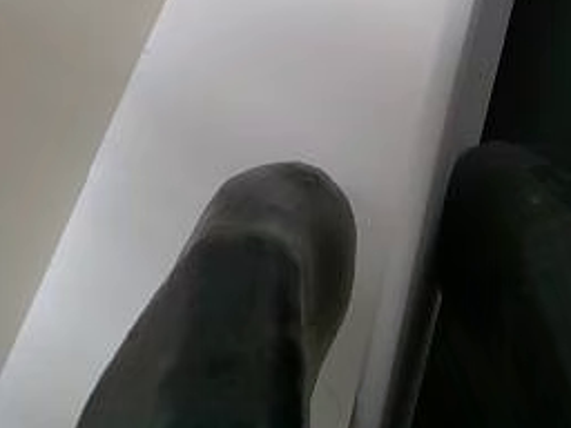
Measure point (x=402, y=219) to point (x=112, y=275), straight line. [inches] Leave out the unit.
2.1
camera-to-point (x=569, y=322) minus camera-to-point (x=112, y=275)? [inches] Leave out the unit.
-2.4
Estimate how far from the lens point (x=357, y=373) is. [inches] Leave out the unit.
3.4
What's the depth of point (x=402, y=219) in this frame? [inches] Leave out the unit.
3.5
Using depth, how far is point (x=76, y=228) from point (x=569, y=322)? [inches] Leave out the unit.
3.3
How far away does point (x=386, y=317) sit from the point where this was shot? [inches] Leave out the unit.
3.2
